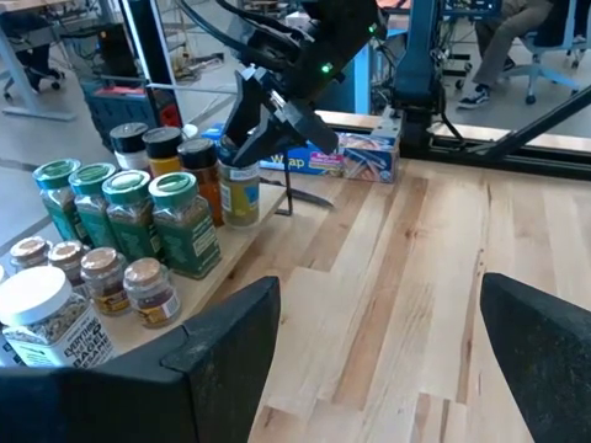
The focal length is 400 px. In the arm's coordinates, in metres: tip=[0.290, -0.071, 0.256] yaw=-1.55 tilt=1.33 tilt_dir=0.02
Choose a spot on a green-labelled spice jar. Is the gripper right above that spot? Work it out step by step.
Green-labelled spice jar: at (51, 174)
Going straight down, the gripper lands: below the picture
Error right in the picture: about -0.306 m
Error up in the picture: about 0.284 m
Picture right, in the arm's axes = (cos(yaw), sin(yaw)) = (cos(-1.55), sin(-1.55)) = (0.021, -1.000)
Picture up, in the arm's axes = (-sin(yaw), cos(yaw)) = (1.000, 0.021)
Move = error right * picture right + error up * picture up = -0.306 * (0.021, -1.000) + 0.284 * (1.000, 0.021) = (0.278, 0.312) m
New position = tip + move = (0.290, -0.071) + (0.278, 0.312) = (0.568, 0.241) m
Distance to move = sqrt(0.278^2 + 0.312^2) = 0.418 m
Lined up (within 0.02 m)? 0.418 >= 0.02, so no
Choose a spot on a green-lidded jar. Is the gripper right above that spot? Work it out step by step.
Green-lidded jar: at (182, 214)
Going straight down, the gripper lands: below the picture
Error right in the picture: about -0.161 m
Error up in the picture: about 0.241 m
Picture right, in the arm's axes = (cos(yaw), sin(yaw)) = (cos(-1.55), sin(-1.55)) = (0.021, -1.000)
Picture up, in the arm's axes = (-sin(yaw), cos(yaw)) = (1.000, 0.021)
Move = error right * picture right + error up * picture up = -0.161 * (0.021, -1.000) + 0.241 * (1.000, 0.021) = (0.238, 0.166) m
New position = tip + move = (0.290, -0.071) + (0.238, 0.166) = (0.528, 0.095) m
Distance to move = sqrt(0.238^2 + 0.166^2) = 0.290 m
Lined up (within 0.02 m)? 0.290 >= 0.02, so no
